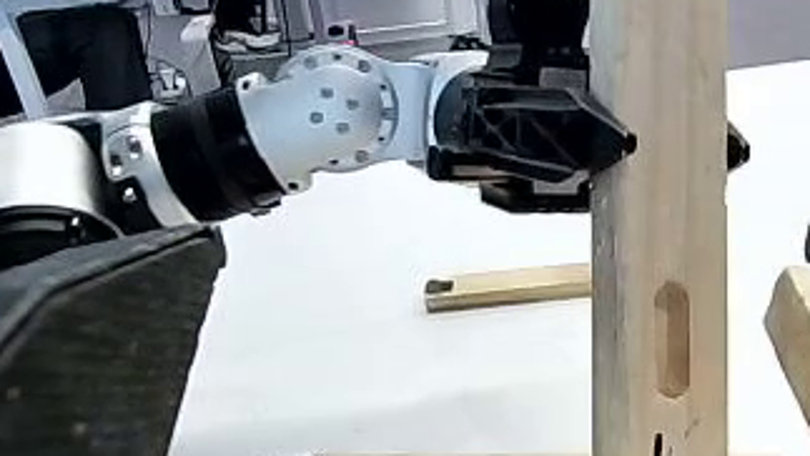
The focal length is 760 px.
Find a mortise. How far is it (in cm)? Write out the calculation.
Pixel: (673, 309)
Edges: (672, 284), (672, 397)
Apparent size = 397 - 284 = 113 px
Physical size: about 3.0 cm
Distance from the camera = focal length * physical size / apparent size = 760 * 3.0 / 113 = 20.2 cm
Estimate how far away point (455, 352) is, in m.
0.459
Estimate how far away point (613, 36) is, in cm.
20.8
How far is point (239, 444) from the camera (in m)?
0.400
